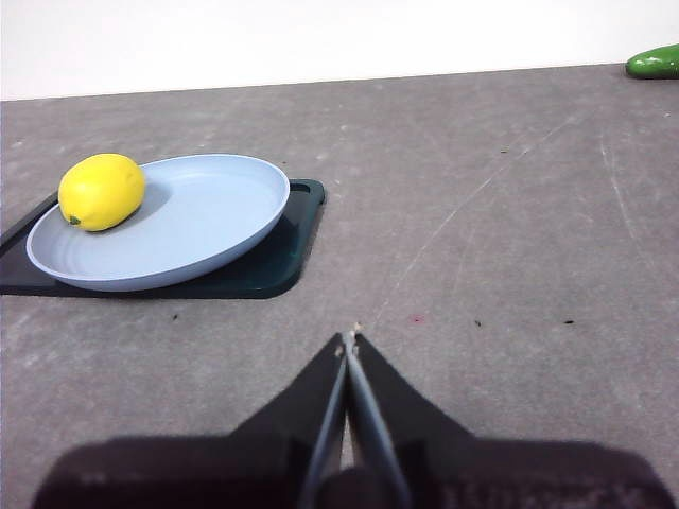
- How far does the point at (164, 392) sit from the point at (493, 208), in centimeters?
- 28.3 cm
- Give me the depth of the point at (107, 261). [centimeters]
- 36.5 cm
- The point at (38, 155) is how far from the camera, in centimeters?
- 58.3 cm
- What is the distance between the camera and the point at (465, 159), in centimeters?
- 47.8 cm
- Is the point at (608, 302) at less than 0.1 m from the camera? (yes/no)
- no
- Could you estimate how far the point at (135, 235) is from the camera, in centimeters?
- 39.2 cm
